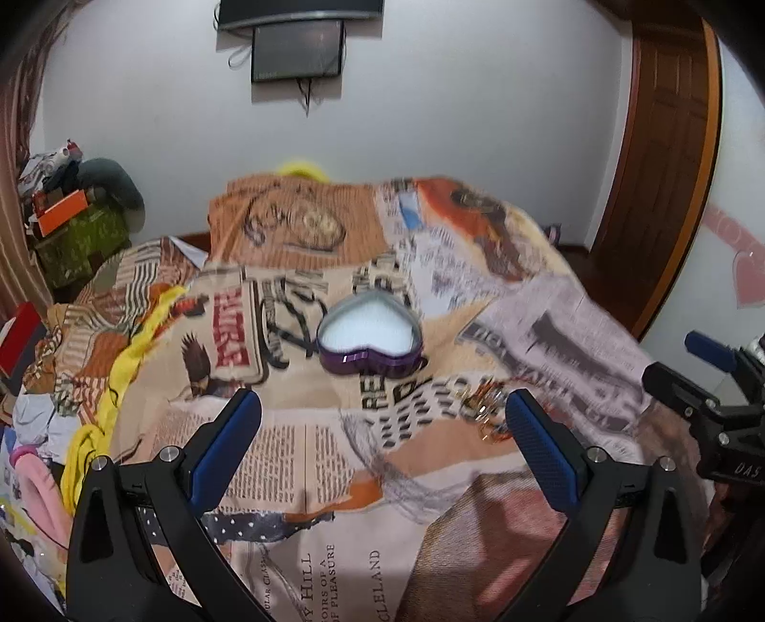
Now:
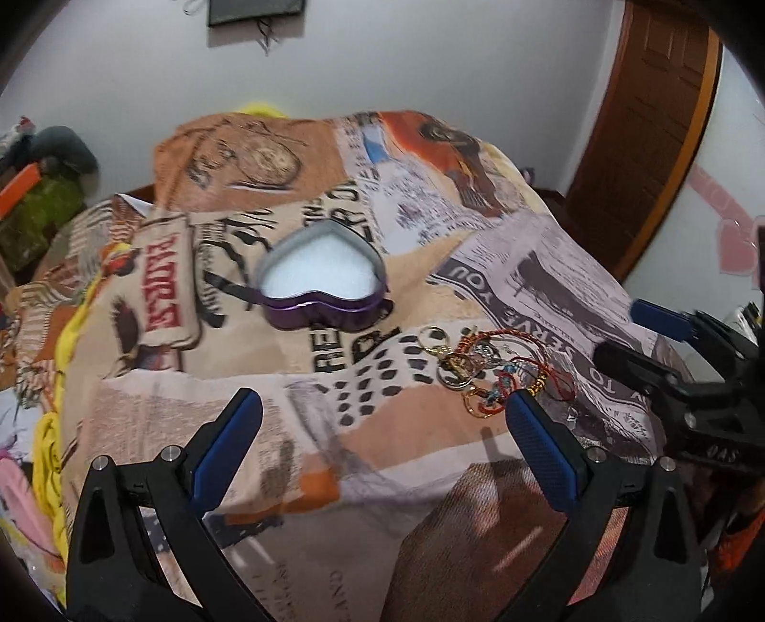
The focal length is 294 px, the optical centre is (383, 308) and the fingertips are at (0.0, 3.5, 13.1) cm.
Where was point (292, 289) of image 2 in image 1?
[346, 344]
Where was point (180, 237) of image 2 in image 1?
[244, 291]
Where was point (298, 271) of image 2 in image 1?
[350, 329]
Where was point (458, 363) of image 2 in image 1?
[476, 403]
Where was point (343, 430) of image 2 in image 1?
[385, 451]
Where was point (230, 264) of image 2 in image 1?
[292, 319]
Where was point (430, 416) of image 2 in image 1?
[453, 440]
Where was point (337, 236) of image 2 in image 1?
[382, 302]
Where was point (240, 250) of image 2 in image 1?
[300, 309]
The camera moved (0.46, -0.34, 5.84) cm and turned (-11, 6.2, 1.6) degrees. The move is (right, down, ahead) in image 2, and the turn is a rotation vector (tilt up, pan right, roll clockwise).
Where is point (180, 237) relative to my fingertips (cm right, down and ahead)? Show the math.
Match in image 1: (244, 291)
Lens distortion: too large to triangulate
Depth: about 24.9 cm
Right of the camera: about -21.3 cm
Down from the camera: about -7.4 cm
From the fingertips = (right, down, depth) - fingertips = (-21.3, -7.4, 24.9) - (0.0, 3.5, 13.1) = (-21.3, -10.9, 11.8) cm
Would closing now pinch that exact spot? no
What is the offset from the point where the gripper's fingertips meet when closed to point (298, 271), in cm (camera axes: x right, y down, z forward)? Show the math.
Match in image 1: (350, 329)
Lens distortion: too large to triangulate
Depth: about 22.9 cm
Right of the camera: about -6.9 cm
Down from the camera: about -3.0 cm
From the fingertips = (right, down, depth) - fingertips = (-6.9, -3.0, 22.9) - (0.0, 3.5, 13.1) = (-6.9, -6.5, 9.8) cm
Would closing now pinch that exact spot? no
